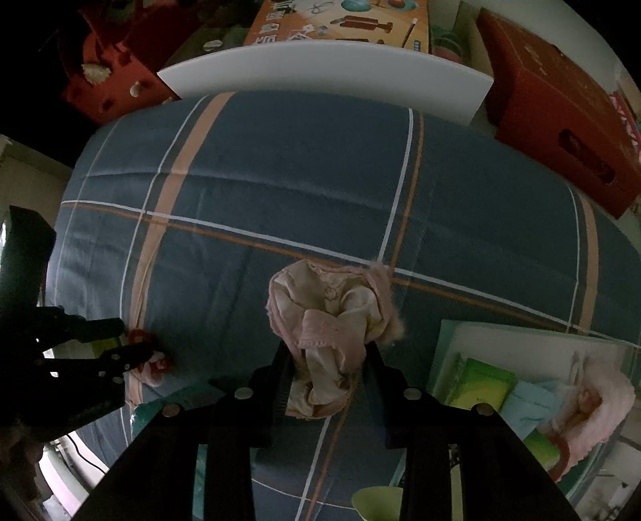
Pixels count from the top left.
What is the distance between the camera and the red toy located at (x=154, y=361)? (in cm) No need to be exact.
It's 17 centimeters away.
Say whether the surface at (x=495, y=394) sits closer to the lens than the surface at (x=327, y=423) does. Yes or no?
yes
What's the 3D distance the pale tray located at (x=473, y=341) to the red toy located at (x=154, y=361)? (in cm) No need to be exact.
roughly 25 centimeters
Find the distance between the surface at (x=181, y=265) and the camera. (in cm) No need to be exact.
It's about 19 centimeters away.
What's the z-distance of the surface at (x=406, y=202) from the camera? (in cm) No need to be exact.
That's 17 centimeters.
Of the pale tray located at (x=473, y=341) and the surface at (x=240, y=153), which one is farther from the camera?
Looks like the surface at (x=240, y=153).
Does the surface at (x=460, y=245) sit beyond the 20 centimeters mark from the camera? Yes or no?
no
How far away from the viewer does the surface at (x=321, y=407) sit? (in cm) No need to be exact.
It's 11 centimeters away.
